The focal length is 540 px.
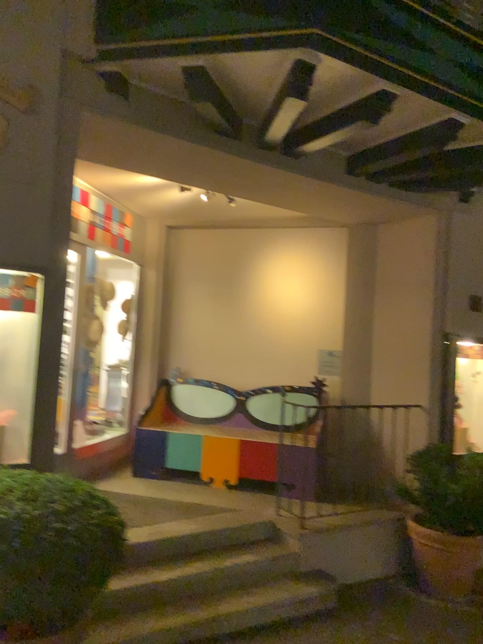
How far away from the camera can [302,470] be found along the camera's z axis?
14.1ft

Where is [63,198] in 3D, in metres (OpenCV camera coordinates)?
(-0.91, -0.59, 2.73)

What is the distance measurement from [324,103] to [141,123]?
103 cm

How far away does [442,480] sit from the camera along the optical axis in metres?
3.75

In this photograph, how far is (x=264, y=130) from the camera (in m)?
3.28

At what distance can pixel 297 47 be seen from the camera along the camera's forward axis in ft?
8.54

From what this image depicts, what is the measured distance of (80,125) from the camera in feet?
9.77

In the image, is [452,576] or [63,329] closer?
[63,329]

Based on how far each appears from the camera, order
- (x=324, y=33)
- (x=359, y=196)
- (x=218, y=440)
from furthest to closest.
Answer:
(x=218, y=440)
(x=359, y=196)
(x=324, y=33)

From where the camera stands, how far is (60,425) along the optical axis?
9.23 feet

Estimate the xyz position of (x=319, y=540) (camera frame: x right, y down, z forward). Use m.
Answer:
(0.56, 1.60, 3.80)

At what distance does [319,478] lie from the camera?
178 inches

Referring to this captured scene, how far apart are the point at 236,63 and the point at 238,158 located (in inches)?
31.3

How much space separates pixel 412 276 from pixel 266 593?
277cm

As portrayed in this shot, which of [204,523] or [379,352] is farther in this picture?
[379,352]

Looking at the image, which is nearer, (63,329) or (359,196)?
(63,329)

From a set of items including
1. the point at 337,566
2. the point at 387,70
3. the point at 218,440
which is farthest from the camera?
the point at 218,440

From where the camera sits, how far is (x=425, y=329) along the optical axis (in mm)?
4457

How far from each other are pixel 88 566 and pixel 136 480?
2.79 metres

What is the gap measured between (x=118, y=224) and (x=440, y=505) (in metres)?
3.54

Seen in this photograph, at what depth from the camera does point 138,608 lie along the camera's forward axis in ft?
9.80

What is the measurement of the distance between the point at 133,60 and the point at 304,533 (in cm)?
319

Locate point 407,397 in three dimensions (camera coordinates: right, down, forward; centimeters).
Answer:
(144, 71, 462)
